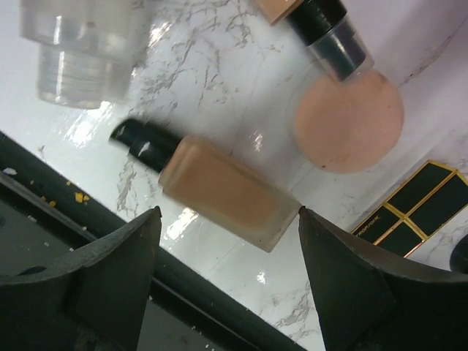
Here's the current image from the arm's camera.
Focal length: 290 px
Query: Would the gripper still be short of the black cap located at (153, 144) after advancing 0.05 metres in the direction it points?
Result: Nope
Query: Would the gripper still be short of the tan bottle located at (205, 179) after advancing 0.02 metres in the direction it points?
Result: Nope
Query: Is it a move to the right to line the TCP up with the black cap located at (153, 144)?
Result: Nope
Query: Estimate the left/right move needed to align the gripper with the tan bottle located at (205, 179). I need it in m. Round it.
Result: 0.01 left
